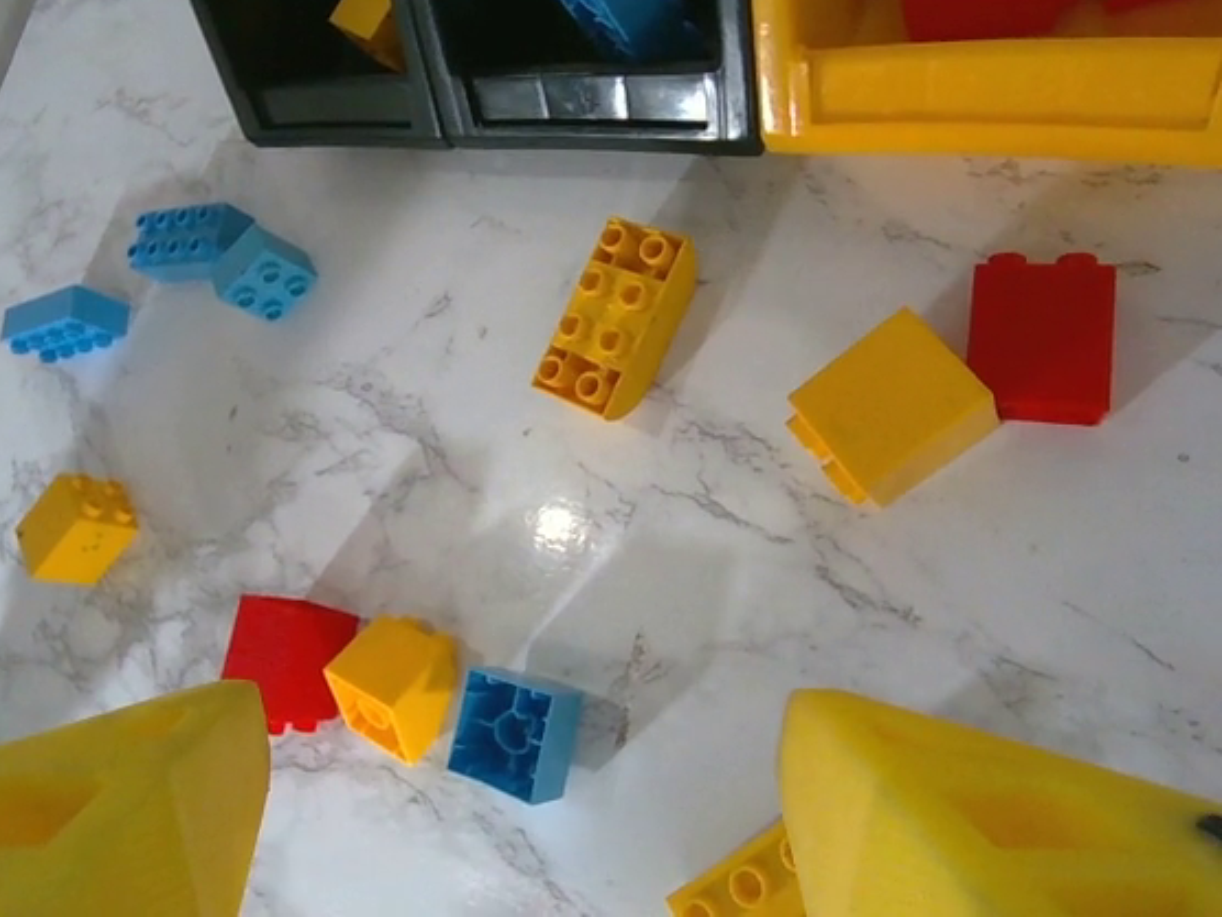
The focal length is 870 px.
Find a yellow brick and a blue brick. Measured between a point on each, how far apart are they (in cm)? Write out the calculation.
Yellow brick: pixel (75, 531), depth ≈ 38.2 cm
Blue brick: pixel (515, 731), depth ≈ 26.8 cm
Gap in the image plane ≈ 20.1 cm
Depth gap = 38.2 − 26.8 = 11.4 cm
Total distance = √(gap in the image plane² + depth gap²) = √(20.1² + 11.4²) = 23.1 cm
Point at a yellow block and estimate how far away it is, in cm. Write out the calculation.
Position in the image: (897, 405)
Edges: (825, 463), (959, 359)
Span in the image = √((959 − 825)² + (463 − 359)²) = 170 px
Real span ≈ 4.1 cm
Depth = focal length × real span ÷ span in the image = 870 × 4.1 ÷ 170 = 21.0 cm
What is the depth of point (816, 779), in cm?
8.3
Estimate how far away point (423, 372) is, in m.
0.340
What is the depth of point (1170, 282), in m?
0.219
